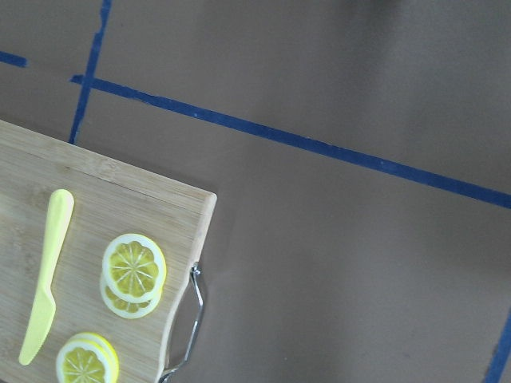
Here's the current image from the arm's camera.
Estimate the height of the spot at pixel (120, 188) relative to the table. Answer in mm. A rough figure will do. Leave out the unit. 17
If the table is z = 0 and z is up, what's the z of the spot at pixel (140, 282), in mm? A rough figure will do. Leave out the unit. 24
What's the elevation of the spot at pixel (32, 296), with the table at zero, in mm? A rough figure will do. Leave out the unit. 18
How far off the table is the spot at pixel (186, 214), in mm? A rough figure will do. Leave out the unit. 16
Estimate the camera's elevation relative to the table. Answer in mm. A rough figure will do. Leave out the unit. 309
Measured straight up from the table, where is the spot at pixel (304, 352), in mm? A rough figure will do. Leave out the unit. 0
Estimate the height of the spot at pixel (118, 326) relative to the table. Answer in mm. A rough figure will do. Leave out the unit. 19
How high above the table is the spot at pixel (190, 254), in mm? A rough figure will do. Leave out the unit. 16
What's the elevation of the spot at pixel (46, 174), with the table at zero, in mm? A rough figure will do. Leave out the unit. 17
